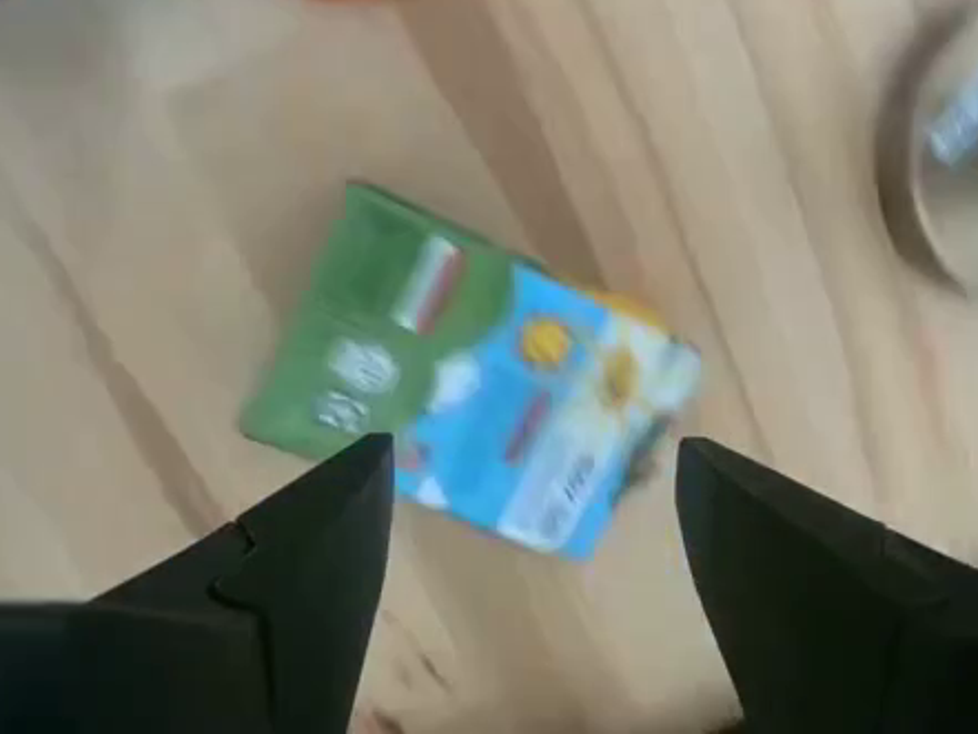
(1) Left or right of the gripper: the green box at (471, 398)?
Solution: left
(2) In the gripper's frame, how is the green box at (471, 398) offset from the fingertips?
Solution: 0.5 inches left, 1.0 inches down, 3.0 inches forward
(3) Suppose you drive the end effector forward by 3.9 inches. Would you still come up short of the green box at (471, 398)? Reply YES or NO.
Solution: NO
